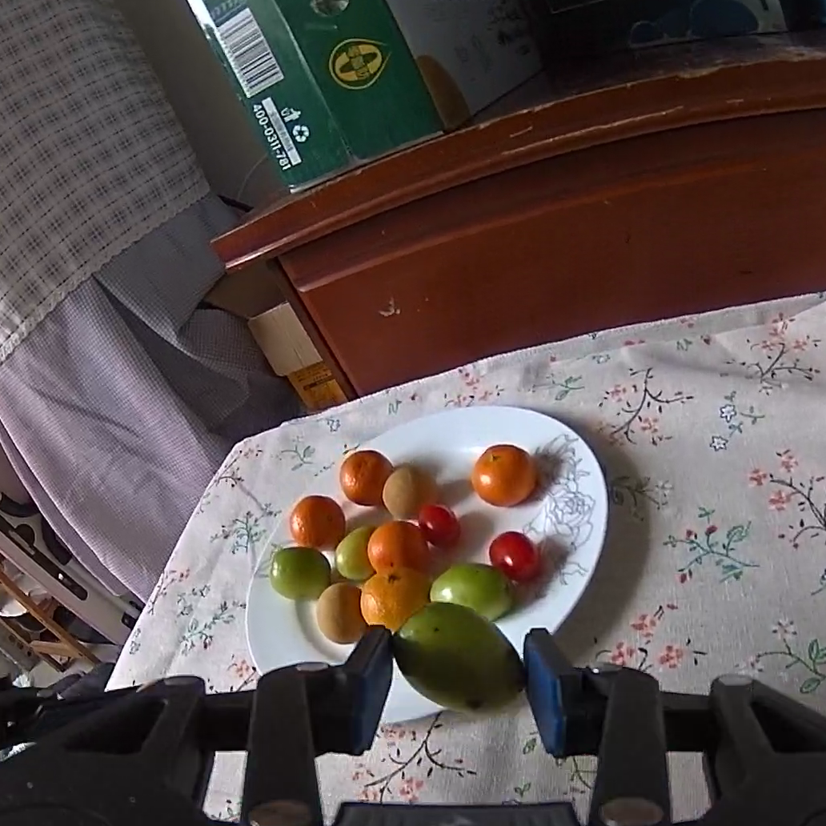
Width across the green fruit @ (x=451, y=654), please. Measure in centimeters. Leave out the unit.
3.1
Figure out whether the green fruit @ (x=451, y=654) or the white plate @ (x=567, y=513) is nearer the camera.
green fruit
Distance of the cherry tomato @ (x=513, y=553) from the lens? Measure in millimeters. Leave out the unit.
262
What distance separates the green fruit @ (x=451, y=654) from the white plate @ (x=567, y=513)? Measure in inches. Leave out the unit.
6.3
